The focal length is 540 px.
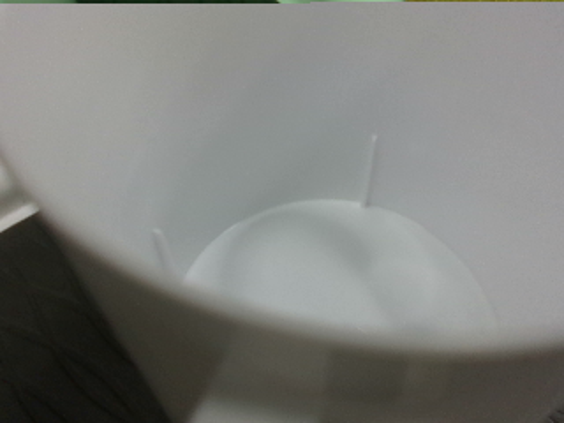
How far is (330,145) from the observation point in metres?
0.112

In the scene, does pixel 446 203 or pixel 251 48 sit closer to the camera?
pixel 251 48

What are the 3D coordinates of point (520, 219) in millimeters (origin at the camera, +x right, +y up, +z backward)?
(45, -2, -107)

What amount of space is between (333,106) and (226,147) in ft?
0.075

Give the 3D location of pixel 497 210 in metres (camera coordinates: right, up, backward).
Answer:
(0.042, 0.000, -0.110)

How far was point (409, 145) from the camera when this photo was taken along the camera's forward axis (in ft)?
0.367

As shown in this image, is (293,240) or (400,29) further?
(293,240)

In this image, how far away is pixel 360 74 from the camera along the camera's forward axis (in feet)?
0.333

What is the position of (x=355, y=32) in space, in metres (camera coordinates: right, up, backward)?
(0.011, 0.031, -0.094)

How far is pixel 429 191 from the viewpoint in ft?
0.380

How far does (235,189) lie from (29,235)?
0.054 m

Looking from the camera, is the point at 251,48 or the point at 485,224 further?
the point at 485,224

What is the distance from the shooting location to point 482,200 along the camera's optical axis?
11.1 cm

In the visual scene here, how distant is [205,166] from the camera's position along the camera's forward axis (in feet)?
0.327

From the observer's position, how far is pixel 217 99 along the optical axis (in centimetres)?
9.2

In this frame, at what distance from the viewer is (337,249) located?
0.117m

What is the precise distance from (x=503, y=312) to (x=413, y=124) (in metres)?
0.041

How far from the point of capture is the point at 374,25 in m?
0.094
